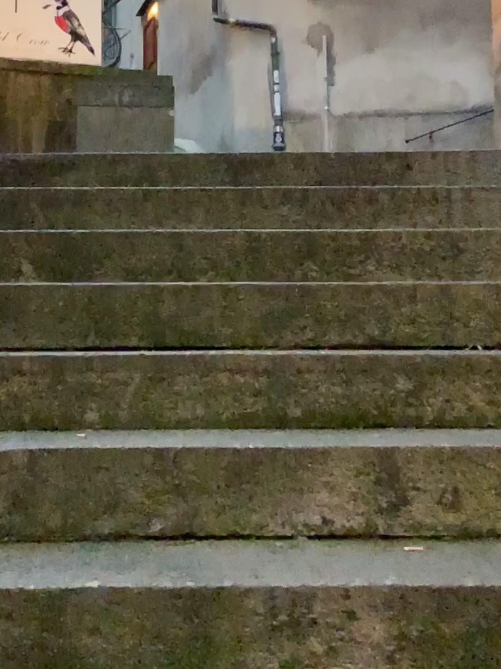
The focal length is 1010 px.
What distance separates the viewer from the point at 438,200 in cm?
318

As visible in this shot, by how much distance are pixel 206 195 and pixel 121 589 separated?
1953 millimetres

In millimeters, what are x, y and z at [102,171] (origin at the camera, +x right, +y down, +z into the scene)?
(-528, -578, 3533)

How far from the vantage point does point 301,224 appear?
10.0 ft

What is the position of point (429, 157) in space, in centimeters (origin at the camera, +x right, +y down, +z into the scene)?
(60, -60, 336)

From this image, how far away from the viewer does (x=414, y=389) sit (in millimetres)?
2171

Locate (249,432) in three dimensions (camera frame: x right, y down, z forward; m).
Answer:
(0.00, 0.19, 2.01)

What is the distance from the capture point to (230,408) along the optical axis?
2111 mm

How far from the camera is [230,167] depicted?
3613 mm

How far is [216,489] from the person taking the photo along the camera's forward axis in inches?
73.6

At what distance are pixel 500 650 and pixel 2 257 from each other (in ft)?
5.91

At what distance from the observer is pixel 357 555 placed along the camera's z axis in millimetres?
1701

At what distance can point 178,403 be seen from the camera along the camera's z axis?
2127 mm

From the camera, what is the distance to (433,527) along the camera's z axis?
6.09 ft
